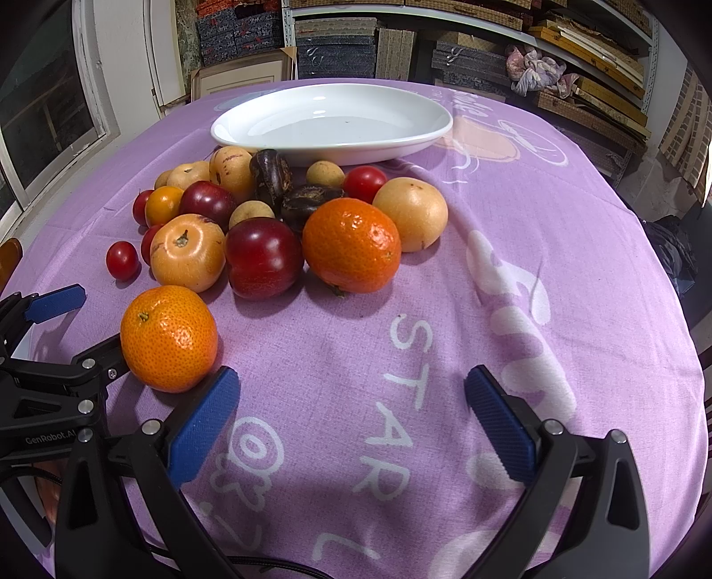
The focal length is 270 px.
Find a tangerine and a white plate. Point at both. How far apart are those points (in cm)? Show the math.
Tangerine: pixel (349, 240), depth ≈ 11.0 cm
White plate: pixel (347, 123), depth ≈ 27.3 cm
Difference in the image plane ≈ 17.5 cm
Depth difference = 27.3 − 11.0 = 16.3 cm
Distance = √(difference in the image plane² + depth difference²) = √(17.5² + 16.3²) = 23.9 cm
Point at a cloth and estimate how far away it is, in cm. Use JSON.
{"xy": [352, 463], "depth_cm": 9.4}
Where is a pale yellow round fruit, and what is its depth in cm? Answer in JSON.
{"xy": [414, 204], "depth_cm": 14.1}
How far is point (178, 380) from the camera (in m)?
0.090
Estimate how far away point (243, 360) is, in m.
0.120
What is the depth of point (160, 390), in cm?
9.0
